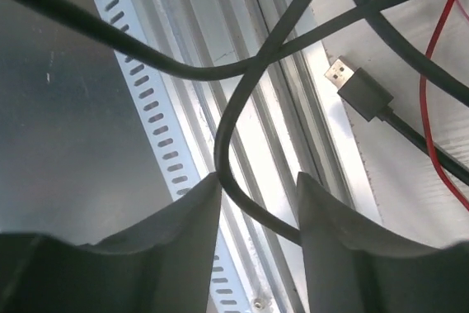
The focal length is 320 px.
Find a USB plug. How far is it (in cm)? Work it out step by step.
Location: (360, 89)
Edge pixels: (332, 64), (380, 110)
Apparent size = sqrt((380 - 332)^2 + (110 - 64)^2) = 66 px
Physical size: about 4.0 cm
Distance = focal length * physical size / apparent size = 320 * 4.0 / 66 = 19.4 cm
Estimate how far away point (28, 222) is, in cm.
40.5
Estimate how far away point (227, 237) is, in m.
0.268
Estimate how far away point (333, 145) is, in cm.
21.3
